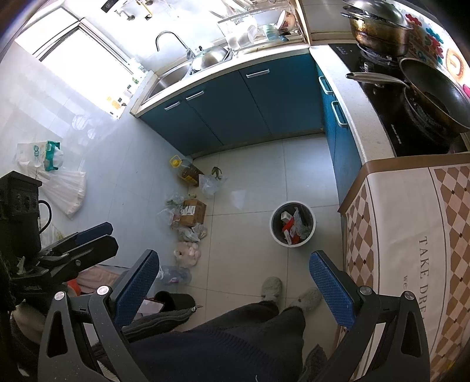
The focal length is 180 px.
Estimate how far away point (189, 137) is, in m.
1.40
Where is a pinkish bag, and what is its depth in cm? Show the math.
Pixel: (188, 253)
Edges: (174, 255), (201, 255)
Size in the image = 201 - 174 = 27 px
True size ≈ 20.9 cm
Depth = focal length · true size / size in the image = 180 · 20.9 / 27 = 139.3 cm
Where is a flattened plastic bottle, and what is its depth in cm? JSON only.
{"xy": [175, 275], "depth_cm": 121.0}
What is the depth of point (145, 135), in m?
1.21
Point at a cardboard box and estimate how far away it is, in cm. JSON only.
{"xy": [192, 213], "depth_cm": 135.2}
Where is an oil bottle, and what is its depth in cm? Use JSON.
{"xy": [186, 172], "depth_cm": 148.1}
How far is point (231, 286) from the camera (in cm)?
116.7
